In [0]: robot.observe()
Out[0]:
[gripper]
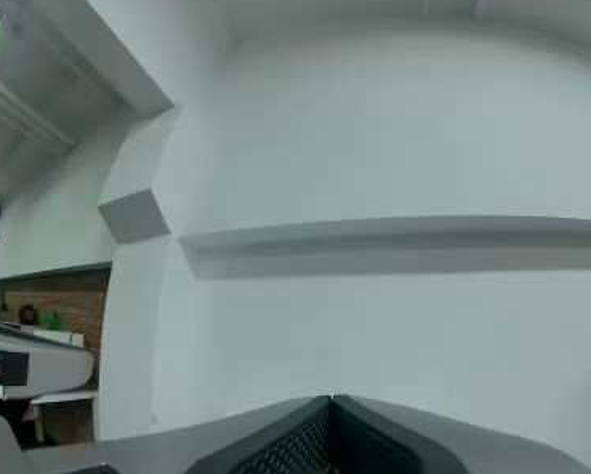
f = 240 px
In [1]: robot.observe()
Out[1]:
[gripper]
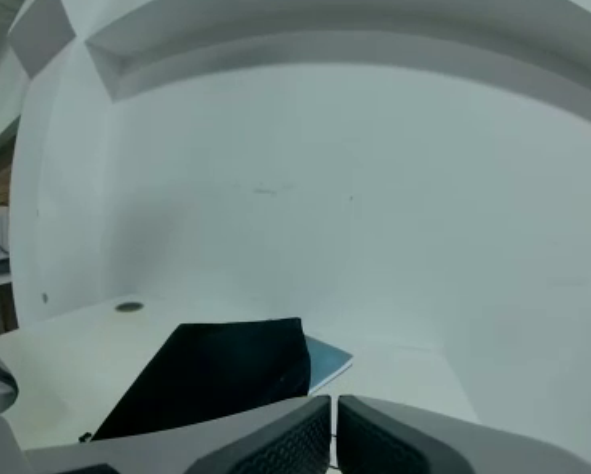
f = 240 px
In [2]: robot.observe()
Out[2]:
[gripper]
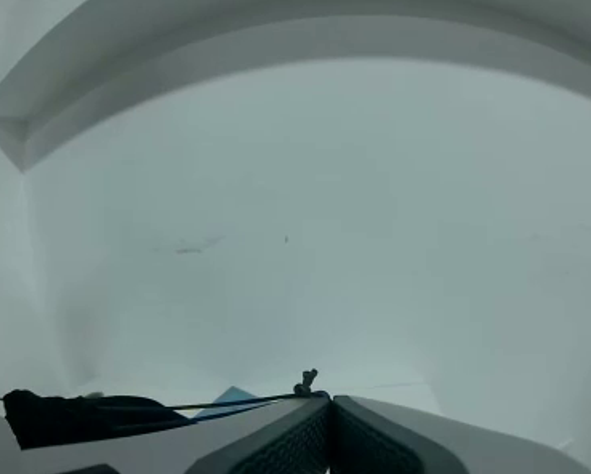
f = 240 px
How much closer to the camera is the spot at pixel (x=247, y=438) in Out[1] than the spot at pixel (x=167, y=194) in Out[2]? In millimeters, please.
321mm
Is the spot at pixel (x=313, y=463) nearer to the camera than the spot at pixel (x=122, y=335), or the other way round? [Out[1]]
the spot at pixel (x=313, y=463)
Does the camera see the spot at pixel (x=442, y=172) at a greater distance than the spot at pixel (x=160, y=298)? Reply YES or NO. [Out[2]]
NO
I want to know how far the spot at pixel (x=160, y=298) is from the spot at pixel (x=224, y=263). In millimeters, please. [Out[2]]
149mm
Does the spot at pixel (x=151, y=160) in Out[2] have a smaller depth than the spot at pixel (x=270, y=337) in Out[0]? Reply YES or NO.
YES
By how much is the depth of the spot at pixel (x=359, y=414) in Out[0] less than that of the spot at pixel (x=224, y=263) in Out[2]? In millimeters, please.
304mm
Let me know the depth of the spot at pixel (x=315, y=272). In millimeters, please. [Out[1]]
462mm
